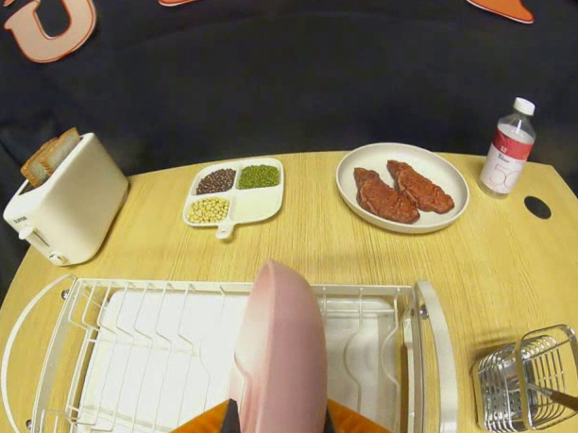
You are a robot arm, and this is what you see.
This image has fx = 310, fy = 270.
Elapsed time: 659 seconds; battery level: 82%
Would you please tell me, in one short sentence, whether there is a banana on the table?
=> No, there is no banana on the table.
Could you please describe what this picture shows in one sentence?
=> A pink object is held above a white wire rack on a wooden table, with a toaster, a divided dish of beans, a plate of brown meat-like pieces, a bottle and a metal wire basket around it.
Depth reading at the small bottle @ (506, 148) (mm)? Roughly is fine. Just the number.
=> 347
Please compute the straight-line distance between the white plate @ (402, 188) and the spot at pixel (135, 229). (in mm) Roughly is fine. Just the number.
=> 417
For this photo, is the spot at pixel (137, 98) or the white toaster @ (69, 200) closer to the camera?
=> white toaster @ (69, 200)
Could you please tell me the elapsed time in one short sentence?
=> The elapsed time is 659 seconds.
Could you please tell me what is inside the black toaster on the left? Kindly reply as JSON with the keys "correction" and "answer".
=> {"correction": "The toaster is white, not black.", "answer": "Slices of bread"}
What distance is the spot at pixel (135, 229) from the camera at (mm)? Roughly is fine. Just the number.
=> 462
